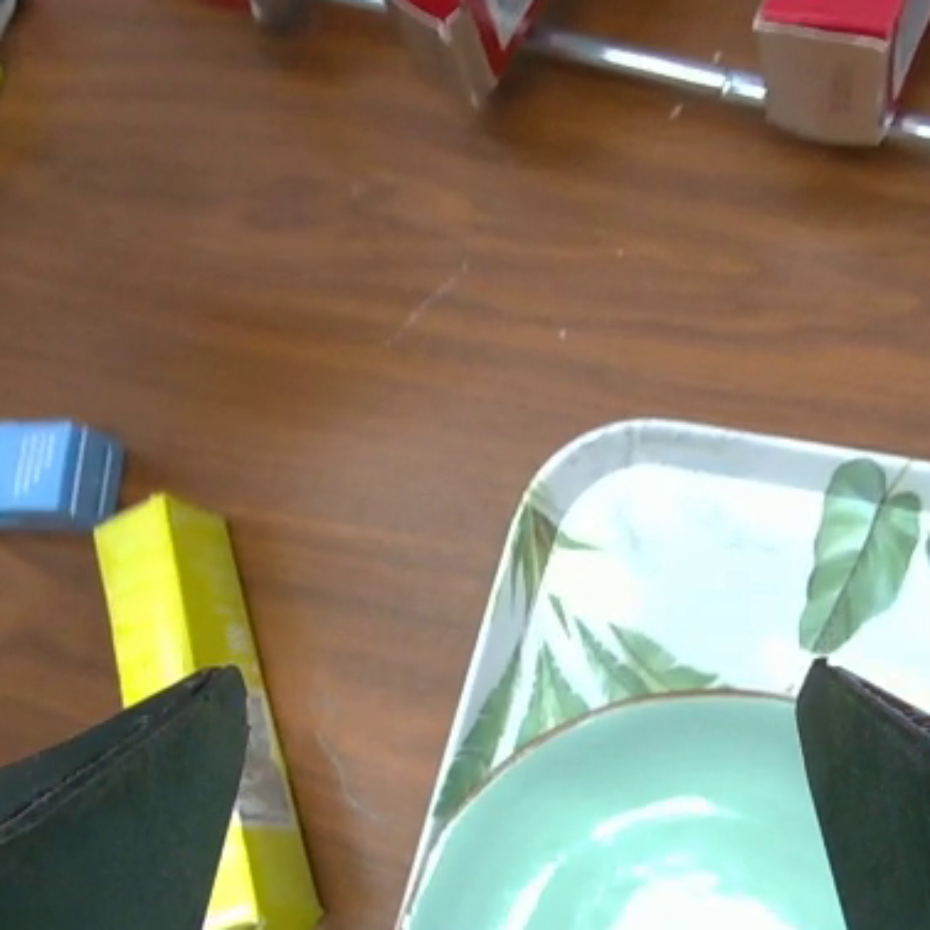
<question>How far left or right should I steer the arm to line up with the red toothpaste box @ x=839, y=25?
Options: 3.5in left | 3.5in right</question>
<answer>3.5in right</answer>
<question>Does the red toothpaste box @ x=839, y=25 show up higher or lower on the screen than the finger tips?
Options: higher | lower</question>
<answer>higher</answer>
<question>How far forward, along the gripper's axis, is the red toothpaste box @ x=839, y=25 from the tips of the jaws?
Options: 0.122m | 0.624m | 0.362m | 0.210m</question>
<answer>0.210m</answer>
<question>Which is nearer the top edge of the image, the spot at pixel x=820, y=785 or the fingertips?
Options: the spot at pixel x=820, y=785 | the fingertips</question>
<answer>the fingertips</answer>
